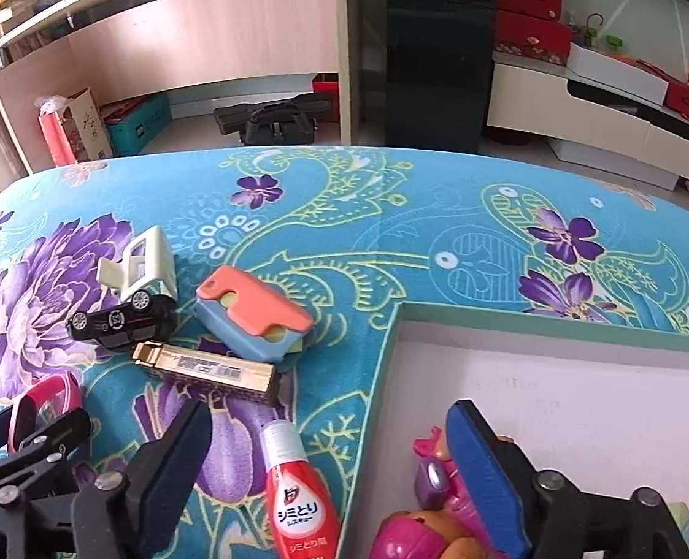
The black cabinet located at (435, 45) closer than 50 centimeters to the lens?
No
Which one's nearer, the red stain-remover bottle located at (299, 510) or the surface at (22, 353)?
The red stain-remover bottle located at (299, 510)
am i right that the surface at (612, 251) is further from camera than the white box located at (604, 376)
Yes
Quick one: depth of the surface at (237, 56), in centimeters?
About 118.6 centimeters
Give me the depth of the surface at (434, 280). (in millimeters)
About 233 millimeters
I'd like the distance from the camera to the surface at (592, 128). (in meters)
About 1.044 meters
